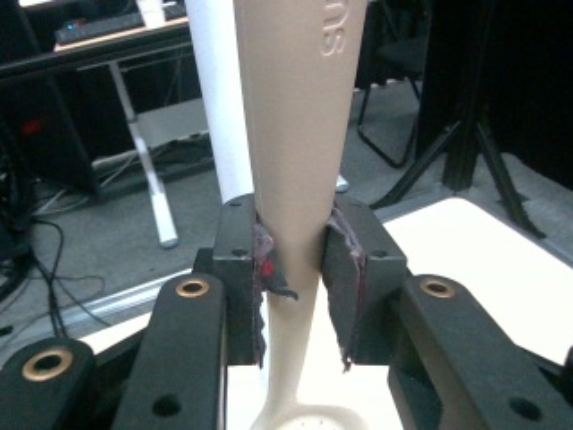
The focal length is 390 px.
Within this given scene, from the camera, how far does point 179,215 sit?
5.331 feet

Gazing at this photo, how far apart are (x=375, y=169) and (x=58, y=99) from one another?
1.345 meters

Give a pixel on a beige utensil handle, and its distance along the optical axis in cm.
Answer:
(298, 135), 7.4 cm

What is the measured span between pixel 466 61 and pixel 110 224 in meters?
1.493

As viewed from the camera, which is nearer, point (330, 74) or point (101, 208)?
point (330, 74)

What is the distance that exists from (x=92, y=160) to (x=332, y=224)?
211.4 centimetres

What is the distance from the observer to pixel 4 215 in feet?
4.510

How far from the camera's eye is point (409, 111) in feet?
7.465

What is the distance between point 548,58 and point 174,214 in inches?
55.96

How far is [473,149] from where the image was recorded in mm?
1524

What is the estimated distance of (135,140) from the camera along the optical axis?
154.2cm

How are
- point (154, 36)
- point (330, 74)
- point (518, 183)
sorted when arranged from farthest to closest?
point (518, 183)
point (154, 36)
point (330, 74)

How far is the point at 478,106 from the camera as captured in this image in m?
1.411

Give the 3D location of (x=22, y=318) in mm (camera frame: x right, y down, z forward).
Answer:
(-895, 349, 1241)

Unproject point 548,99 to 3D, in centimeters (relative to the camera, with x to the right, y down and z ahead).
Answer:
(83.8, -37.1, 131.0)

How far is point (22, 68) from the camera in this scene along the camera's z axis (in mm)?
801

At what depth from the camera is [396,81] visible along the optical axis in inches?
103.12

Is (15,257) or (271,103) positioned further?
(15,257)
